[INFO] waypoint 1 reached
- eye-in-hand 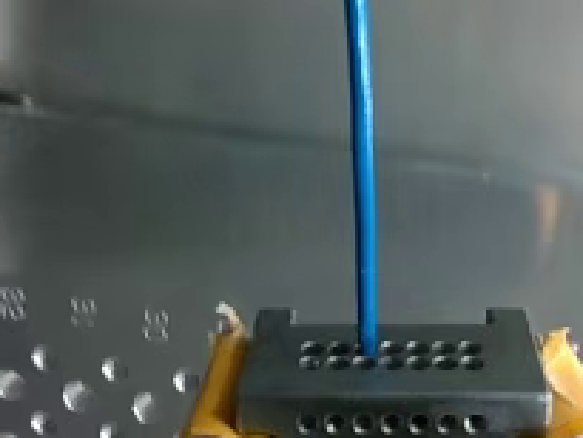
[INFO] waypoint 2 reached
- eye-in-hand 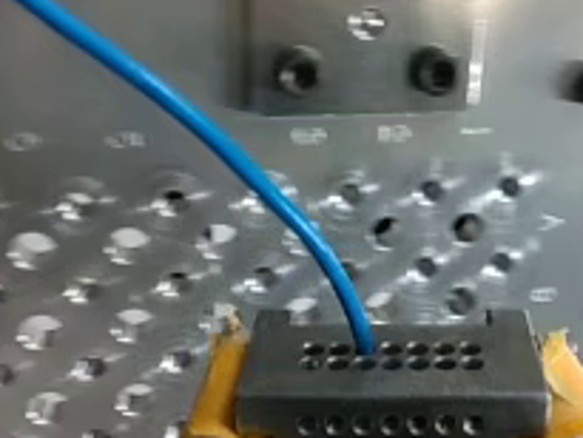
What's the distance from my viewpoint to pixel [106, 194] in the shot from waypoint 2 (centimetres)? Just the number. 19.3
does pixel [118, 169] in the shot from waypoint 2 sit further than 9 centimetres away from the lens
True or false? true
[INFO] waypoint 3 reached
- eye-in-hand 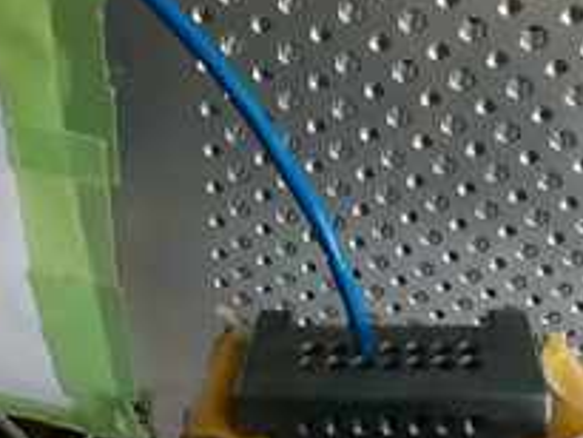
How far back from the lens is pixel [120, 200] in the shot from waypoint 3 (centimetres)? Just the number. 36.8
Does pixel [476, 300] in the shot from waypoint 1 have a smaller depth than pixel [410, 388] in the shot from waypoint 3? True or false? false
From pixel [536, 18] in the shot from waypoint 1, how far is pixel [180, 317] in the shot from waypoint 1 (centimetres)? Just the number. 11.7
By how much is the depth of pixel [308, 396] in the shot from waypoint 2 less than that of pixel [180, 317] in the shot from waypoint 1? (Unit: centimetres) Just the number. 12.1
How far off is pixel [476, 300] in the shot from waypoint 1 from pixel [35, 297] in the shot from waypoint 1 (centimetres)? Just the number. 11.7
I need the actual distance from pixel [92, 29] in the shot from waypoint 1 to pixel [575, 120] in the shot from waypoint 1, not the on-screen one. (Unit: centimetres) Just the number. 11.8
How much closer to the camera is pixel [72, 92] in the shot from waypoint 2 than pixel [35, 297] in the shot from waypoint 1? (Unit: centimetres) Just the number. 5.3
